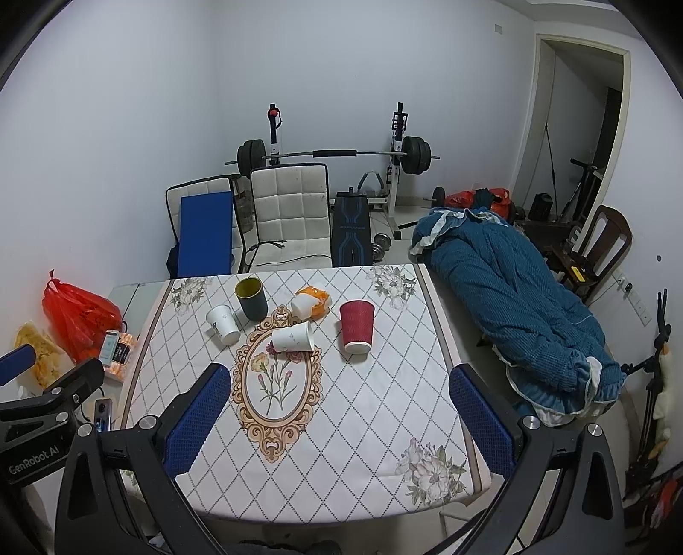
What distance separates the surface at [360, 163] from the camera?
~2.18 m

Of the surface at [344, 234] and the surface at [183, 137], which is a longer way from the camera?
the surface at [344, 234]

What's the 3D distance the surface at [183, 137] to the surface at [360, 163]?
~1.51 m

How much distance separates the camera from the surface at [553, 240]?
~2.27 m

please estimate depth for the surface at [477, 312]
~1.24 m

